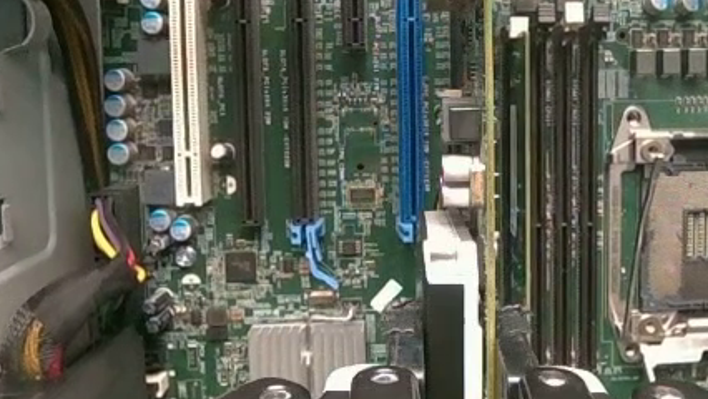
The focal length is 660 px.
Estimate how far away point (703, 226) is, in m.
0.26
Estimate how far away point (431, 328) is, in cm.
12.4
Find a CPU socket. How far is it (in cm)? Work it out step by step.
Location: (705, 281)
Edges: (699, 131), (702, 359)
Apparent span = √((702 - 699)² + (359 - 131)²) = 228 px
Real span ≈ 8.8 cm
Distance from the camera = focal length × real span / apparent span = 660 × 8.8 / 228 = 25.5 cm
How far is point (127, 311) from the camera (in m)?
0.23
